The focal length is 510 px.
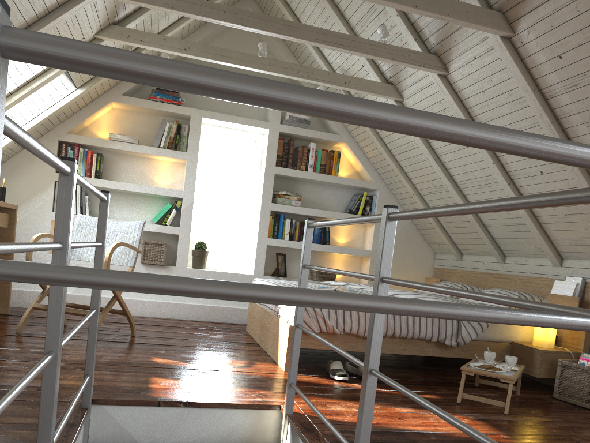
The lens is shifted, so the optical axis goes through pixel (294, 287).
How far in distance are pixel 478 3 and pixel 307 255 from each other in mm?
1590

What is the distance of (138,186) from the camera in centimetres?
434

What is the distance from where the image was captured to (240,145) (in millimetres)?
4884

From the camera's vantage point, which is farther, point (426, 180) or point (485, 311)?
point (426, 180)

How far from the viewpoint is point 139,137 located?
4497mm

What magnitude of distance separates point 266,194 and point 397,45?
5.81 ft

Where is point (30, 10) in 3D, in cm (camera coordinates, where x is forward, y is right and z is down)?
(244, -127, -133)

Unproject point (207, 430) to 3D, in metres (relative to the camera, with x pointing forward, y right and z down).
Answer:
(2.18, -0.38, 0.62)

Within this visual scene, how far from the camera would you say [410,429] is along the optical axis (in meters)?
2.11

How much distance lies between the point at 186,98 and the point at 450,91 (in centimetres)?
245

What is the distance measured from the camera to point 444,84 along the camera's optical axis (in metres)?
3.15

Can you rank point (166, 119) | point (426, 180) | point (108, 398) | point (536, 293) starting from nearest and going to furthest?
1. point (108, 398)
2. point (536, 293)
3. point (426, 180)
4. point (166, 119)

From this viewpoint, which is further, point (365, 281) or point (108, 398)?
point (365, 281)

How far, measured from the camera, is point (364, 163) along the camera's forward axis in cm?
484

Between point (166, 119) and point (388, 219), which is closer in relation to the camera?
point (388, 219)

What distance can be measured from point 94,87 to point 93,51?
391 cm

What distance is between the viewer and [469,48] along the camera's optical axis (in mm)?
2821

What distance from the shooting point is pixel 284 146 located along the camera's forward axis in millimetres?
4654

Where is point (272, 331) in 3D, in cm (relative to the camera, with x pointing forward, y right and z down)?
(329, -15, 29)

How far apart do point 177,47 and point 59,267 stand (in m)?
3.29

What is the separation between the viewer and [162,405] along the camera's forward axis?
212cm

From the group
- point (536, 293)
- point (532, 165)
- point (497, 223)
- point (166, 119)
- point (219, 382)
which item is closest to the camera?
point (219, 382)

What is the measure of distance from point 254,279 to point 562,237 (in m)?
2.29
